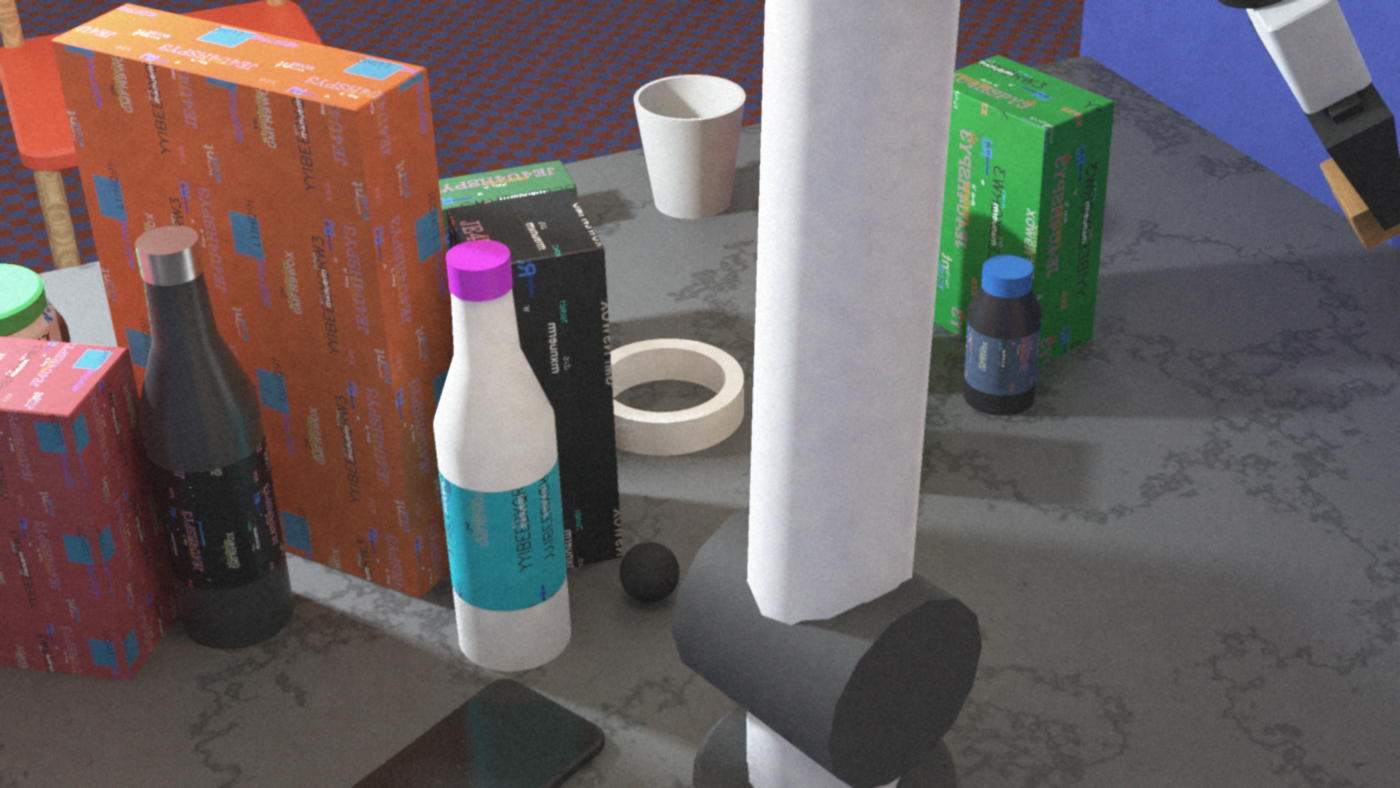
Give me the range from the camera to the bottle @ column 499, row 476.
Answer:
37.8 in.
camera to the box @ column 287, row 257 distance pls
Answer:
39.2 in.
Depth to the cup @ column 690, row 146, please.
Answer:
55.6 in.
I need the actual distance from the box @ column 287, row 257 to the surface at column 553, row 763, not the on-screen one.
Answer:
11.4 in.
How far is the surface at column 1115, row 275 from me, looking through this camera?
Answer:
53.8 in.
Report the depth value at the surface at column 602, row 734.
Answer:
38.3 in.
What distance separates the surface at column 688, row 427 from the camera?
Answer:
46.6 in.
